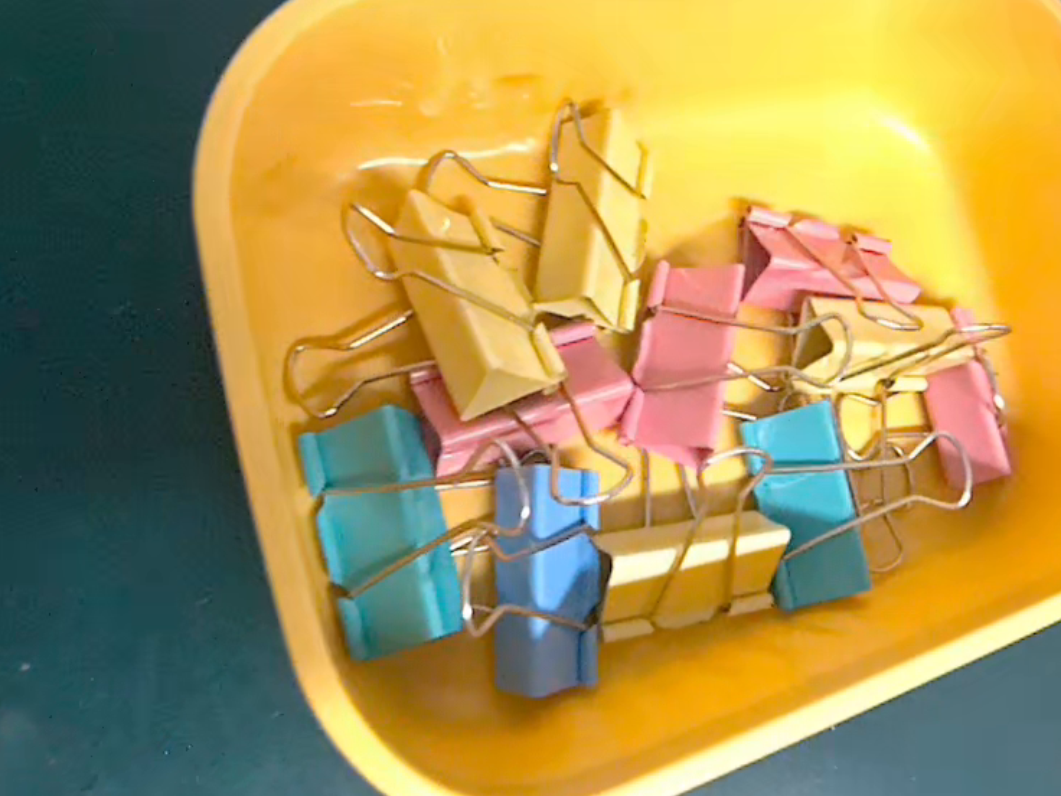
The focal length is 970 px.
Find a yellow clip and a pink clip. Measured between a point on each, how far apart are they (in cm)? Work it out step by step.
Yellow clip: at (593, 215), depth ≈ 24.9 cm
Pink clip: at (805, 258), depth ≈ 28.0 cm
Gap in the image plane ≈ 5.9 cm
Depth gap = 28.0 − 24.9 = 3.1 cm
Total distance = √(gap in the image plane² + depth gap²) = √(5.9² + 3.1²) = 6.7 cm
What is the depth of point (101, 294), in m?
0.22
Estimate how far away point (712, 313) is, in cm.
26.0
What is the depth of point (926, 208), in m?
0.32
